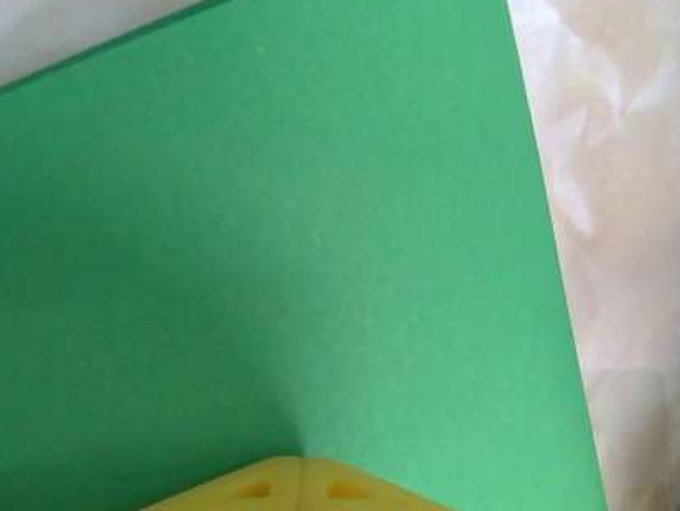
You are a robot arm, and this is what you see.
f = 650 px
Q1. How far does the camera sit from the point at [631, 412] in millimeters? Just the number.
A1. 156

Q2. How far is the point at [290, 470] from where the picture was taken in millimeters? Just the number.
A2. 84

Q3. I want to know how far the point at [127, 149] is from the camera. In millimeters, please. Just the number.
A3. 71

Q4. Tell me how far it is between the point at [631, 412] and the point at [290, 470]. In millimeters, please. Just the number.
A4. 104

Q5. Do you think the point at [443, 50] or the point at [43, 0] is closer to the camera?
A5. point at [43, 0]

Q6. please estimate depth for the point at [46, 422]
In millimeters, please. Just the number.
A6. 71

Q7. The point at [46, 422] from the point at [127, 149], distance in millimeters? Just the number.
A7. 32

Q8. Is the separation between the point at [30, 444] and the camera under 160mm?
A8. yes

